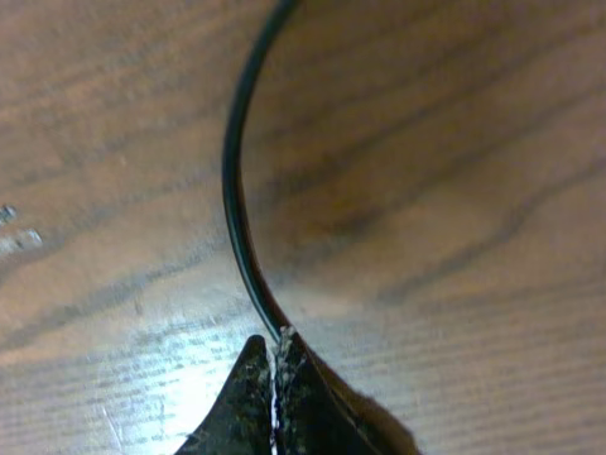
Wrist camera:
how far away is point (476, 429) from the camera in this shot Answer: The camera is 136 mm from point (476, 429).
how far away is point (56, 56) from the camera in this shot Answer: The camera is 123 mm from point (56, 56).
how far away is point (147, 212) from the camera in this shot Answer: The camera is 129 mm from point (147, 212).
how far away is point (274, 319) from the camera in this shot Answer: The camera is 131 mm from point (274, 319).
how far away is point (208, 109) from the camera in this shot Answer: The camera is 125 mm from point (208, 109).
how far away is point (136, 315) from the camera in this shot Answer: The camera is 134 mm from point (136, 315).
